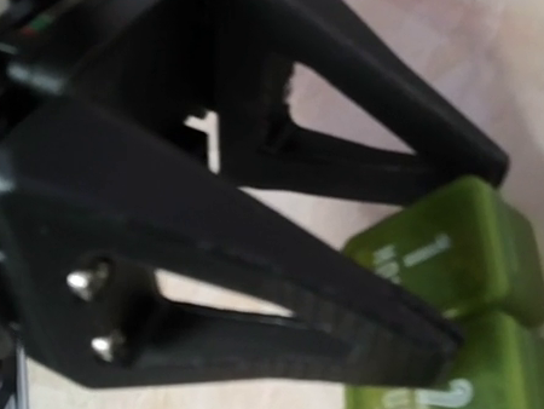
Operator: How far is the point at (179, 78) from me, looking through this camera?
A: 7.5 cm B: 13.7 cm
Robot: B
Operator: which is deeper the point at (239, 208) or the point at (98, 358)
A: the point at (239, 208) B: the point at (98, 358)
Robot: B
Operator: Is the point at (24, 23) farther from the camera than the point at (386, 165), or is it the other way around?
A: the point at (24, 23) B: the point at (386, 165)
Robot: B
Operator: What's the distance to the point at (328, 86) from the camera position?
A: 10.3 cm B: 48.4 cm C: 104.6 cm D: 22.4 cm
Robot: D
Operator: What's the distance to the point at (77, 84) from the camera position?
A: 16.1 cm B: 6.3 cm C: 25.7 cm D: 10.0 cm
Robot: D
